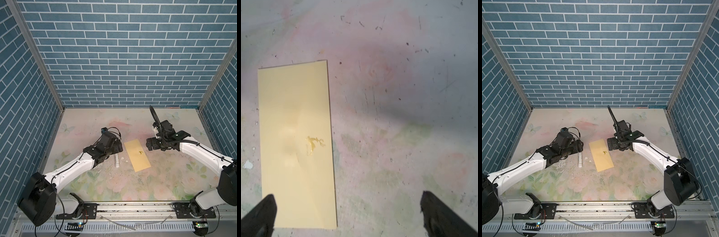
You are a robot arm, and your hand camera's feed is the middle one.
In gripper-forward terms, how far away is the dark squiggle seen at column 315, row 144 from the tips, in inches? Around 4.6 inches forward.
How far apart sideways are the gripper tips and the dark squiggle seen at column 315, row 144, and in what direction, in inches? For the dark squiggle seen at column 315, row 144: 1.7 inches left.
